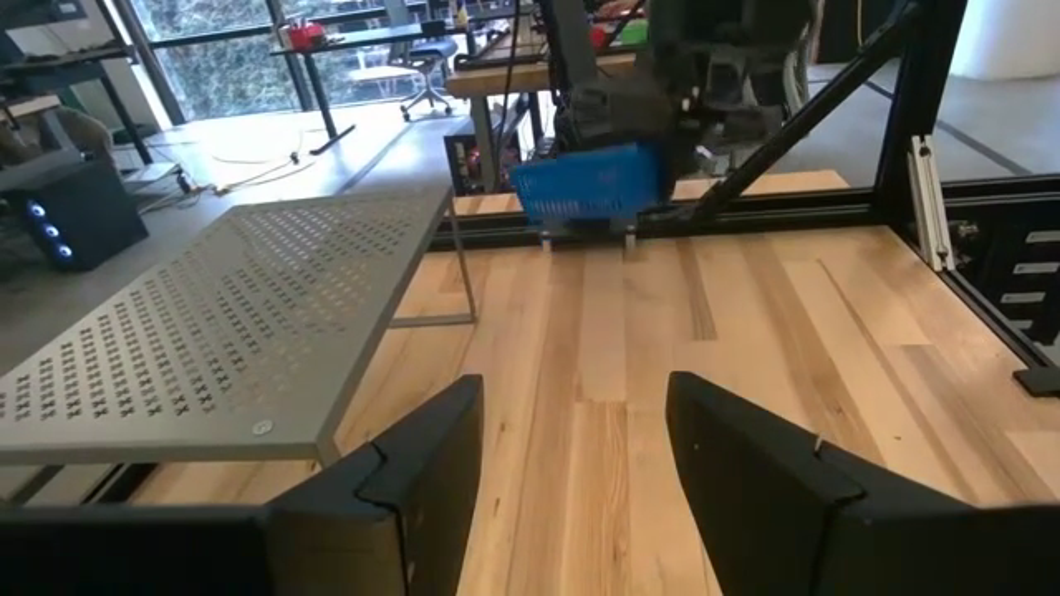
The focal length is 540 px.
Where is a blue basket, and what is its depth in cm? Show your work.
Location: (593, 184)
Opposite edges: (518, 198), (656, 177)
Size in pixels = √((656 − 518)² + (198 − 177)²) = 140 px
Actual size ≈ 14.1 cm
Distance from the camera = focal length × actual size / size in pixels = 540 × 14.1 / 140 = 54.4 cm
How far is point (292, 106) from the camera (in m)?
4.688
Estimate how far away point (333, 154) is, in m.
4.049
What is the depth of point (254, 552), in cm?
3.5
